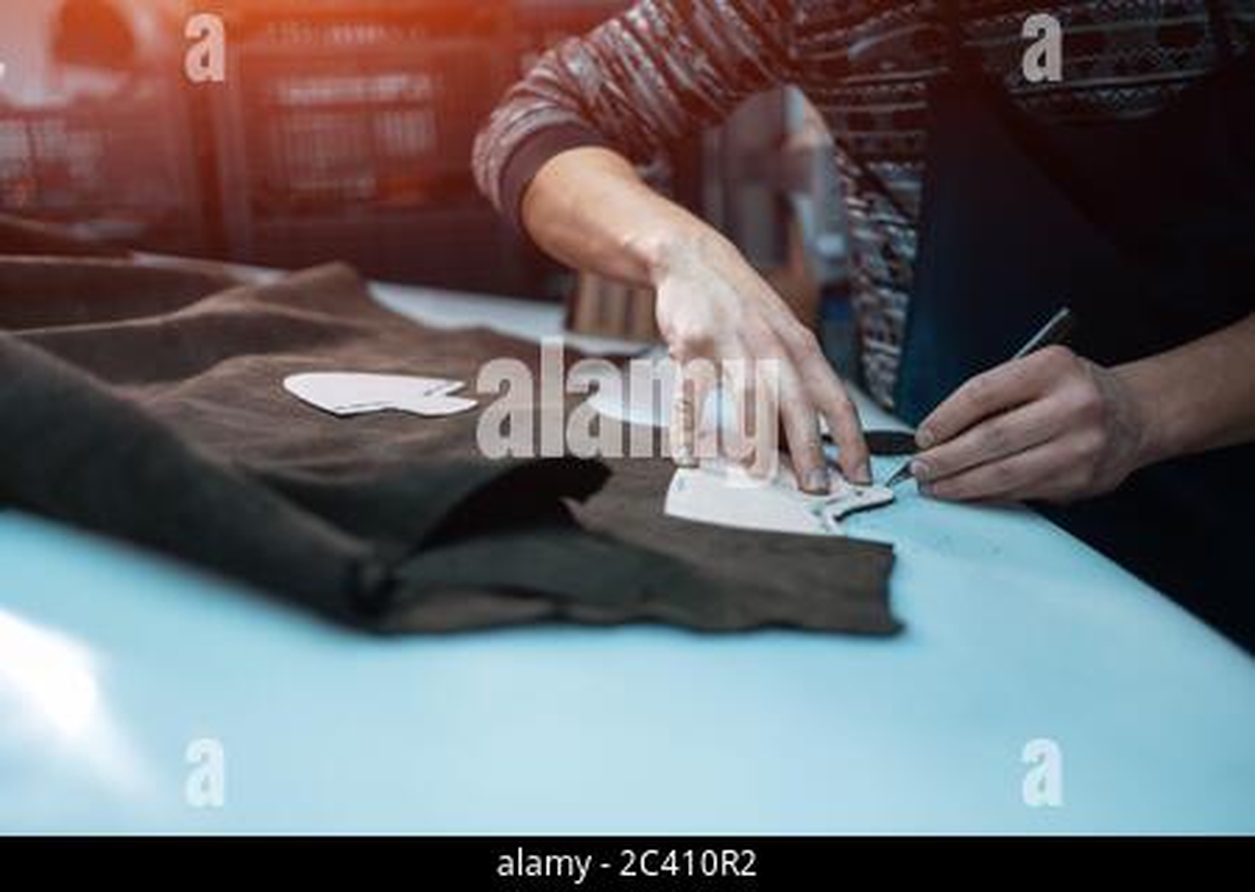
Say the depth of the white paper cutout at pixel (765, 500). (in m) Round it.
0.91m
What's the distance from my viewpoint to the pen at pixel (1022, 352)? (in m) Round it.
0.96m
what's the real distance the pen at pixel (1022, 352) to the white paper cutout at pixel (765, 500)
(in m) Round it.
0.17m
